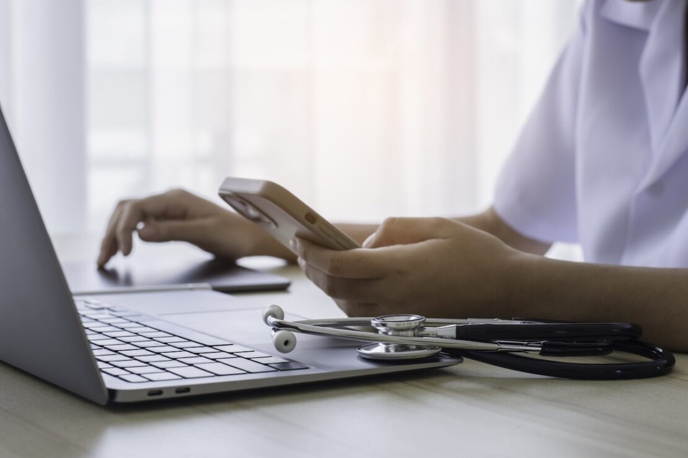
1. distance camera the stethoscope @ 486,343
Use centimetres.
83.7 cm
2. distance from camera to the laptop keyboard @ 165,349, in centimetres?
82.8 cm
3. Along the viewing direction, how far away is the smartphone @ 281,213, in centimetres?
94.0 cm
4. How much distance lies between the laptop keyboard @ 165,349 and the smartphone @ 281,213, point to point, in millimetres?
166 mm
